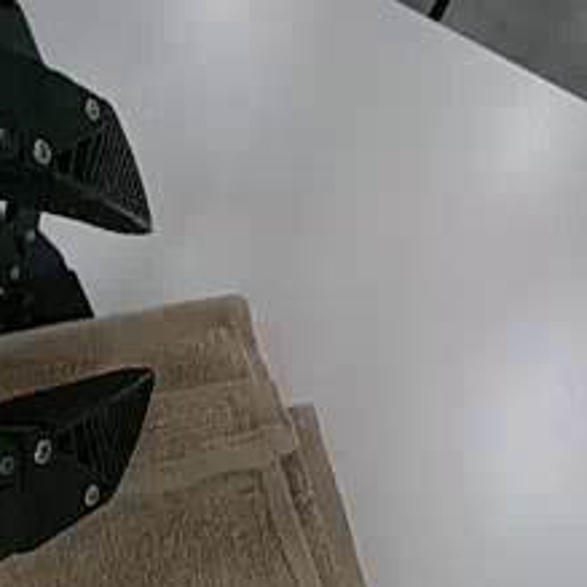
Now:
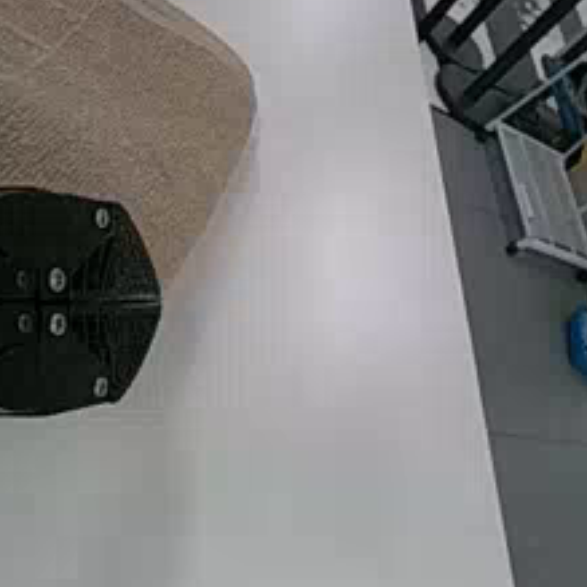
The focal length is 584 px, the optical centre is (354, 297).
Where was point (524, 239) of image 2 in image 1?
out of view
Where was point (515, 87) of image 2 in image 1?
out of view
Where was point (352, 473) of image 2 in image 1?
out of view
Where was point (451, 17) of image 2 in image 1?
out of view
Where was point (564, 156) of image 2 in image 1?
out of view
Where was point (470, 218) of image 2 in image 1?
out of view
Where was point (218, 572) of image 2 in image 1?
out of view
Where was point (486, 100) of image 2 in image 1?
out of view
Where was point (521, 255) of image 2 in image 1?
out of view
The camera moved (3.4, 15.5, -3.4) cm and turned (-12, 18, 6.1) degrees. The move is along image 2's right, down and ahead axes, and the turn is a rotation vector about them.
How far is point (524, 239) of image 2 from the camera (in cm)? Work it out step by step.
In image 1: out of view, so can't triangulate
Estimated depth ≈ 195.3 cm
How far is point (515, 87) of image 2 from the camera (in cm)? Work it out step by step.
In image 1: out of view, so can't triangulate
Estimated depth ≈ 256.8 cm
